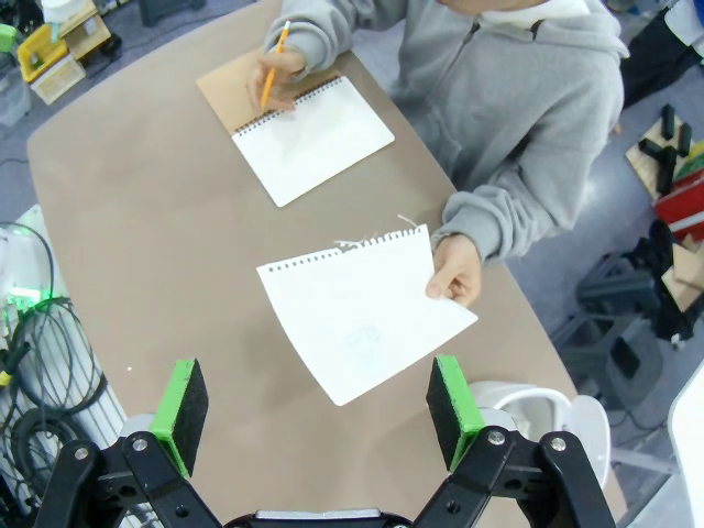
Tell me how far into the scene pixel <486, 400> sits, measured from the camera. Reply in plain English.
That's 43.8 cm.

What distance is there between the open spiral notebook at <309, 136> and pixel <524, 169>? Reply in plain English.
Roughly 32.2 cm.

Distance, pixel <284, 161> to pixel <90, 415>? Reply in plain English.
Straight line: 58.6 cm.

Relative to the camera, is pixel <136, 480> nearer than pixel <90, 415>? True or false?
true

